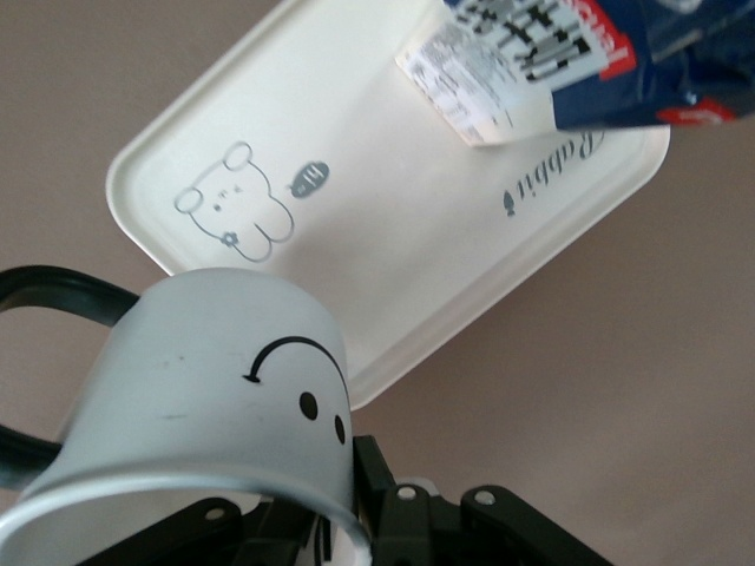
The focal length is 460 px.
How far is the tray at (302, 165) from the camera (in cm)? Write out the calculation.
True size ≈ 22.4 cm
Opposite edges: (255, 28), (503, 295)
Size in pixels = √((503 − 255)² + (295 − 28)²) = 364 px
Depth = focal length × true size ÷ size in pixels = 460 × 22.4 ÷ 364 = 28.3 cm
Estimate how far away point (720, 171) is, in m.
0.311
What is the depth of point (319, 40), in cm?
26.0
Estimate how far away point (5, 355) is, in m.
0.297
